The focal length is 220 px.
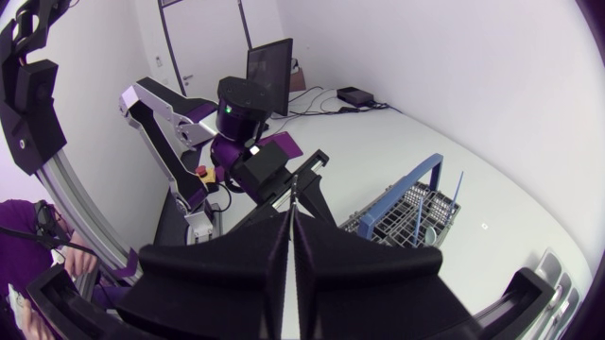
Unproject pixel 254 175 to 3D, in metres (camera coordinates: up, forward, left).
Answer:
(-0.015, 0.199, 0.037)

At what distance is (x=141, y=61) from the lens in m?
1.94

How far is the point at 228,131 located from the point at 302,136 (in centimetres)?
71.1

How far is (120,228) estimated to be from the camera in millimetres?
1099

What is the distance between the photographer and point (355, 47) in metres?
1.14

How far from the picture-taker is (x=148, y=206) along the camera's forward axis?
1.59 metres

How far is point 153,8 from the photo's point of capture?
5.981ft

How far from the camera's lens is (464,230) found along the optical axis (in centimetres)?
37.1

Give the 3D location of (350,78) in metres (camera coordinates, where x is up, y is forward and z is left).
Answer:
(0.549, 1.360, -0.384)

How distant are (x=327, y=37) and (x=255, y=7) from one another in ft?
4.93

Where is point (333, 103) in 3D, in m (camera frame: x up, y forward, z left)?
(0.334, 1.240, -0.235)

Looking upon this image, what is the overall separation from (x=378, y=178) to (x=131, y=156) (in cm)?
193.6

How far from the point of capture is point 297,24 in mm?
1897

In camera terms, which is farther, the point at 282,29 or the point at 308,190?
the point at 282,29

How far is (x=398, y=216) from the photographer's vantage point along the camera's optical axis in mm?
332

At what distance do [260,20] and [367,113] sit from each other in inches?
86.35

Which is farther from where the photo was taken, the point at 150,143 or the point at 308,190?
the point at 150,143

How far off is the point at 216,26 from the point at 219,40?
7.69 inches

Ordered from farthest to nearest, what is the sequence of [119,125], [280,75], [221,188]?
[119,125] → [280,75] → [221,188]

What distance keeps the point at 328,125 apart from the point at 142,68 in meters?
2.42

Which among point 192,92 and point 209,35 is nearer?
point 209,35

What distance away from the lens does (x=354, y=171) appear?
66.2 centimetres

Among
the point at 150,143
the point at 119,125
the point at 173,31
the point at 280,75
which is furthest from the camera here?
the point at 173,31
